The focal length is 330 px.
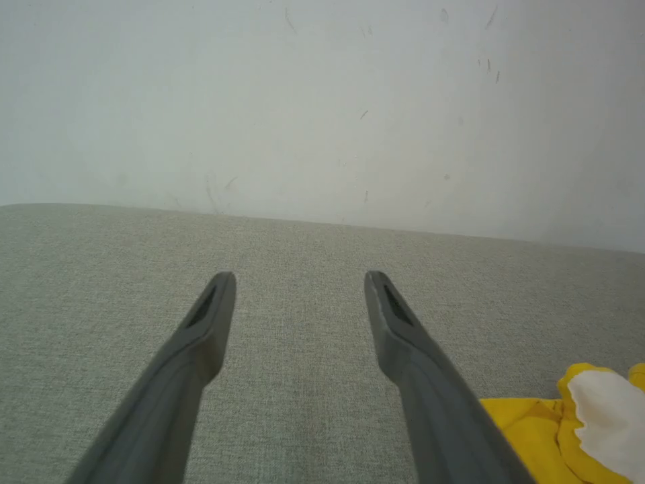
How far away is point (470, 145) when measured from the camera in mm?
524

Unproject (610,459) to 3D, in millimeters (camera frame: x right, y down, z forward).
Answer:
(138, 104, 157)

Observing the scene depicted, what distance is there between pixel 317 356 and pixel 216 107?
40.6 centimetres

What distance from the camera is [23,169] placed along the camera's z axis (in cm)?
51.8

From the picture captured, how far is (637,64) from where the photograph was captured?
463 millimetres

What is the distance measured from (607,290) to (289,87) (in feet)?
1.509

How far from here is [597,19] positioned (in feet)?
1.423

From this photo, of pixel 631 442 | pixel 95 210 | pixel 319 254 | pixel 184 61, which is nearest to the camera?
pixel 631 442

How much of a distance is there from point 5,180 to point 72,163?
0.131m

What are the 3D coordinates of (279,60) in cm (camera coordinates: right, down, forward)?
(-5.9, -25.2, 45.2)

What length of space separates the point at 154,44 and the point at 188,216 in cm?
24.7

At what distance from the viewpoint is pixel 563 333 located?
27.9 cm

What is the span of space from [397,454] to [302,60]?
0.461 m

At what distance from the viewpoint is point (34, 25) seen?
414 mm

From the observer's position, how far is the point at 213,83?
1.525 feet

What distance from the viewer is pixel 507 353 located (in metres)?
0.250

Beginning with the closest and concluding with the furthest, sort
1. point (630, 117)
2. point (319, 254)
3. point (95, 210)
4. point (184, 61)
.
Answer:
point (319, 254) → point (95, 210) → point (184, 61) → point (630, 117)

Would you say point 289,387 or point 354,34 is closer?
point 289,387

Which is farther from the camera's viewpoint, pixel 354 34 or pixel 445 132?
pixel 445 132

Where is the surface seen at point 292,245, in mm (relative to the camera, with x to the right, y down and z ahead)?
(-33, 3, 364)

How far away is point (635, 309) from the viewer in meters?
0.328

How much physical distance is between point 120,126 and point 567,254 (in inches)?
25.97

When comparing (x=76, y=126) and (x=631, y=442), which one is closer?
(x=631, y=442)
